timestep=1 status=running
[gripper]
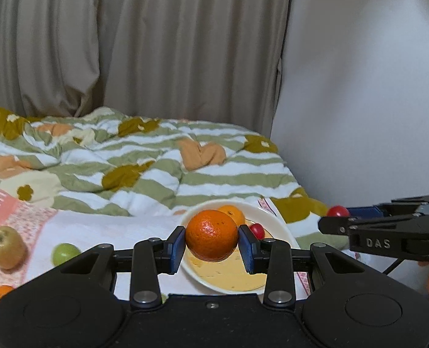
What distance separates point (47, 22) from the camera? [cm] 81.0 centimetres
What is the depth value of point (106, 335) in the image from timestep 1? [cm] 4.1 centimetres
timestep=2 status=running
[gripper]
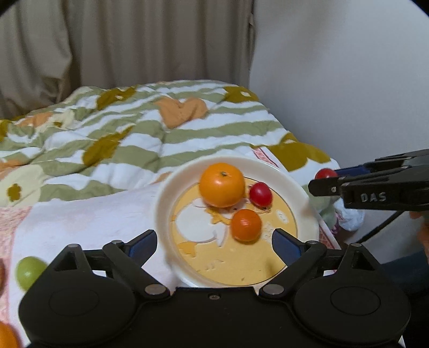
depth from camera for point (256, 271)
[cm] 20.9 centimetres
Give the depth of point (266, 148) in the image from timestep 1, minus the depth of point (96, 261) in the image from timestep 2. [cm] 107.0 centimetres
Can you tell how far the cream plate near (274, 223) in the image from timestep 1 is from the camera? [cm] 40.8 centimetres
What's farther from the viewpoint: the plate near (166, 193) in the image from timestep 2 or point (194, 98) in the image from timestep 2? Point (194, 98) in the image from timestep 2
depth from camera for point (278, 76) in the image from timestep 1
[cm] 127.3 centimetres
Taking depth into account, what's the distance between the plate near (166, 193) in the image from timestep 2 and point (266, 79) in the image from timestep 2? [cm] 105.6 centimetres
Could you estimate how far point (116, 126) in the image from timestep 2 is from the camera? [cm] 68.8 centimetres
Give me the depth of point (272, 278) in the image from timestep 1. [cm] 7.3 centimetres
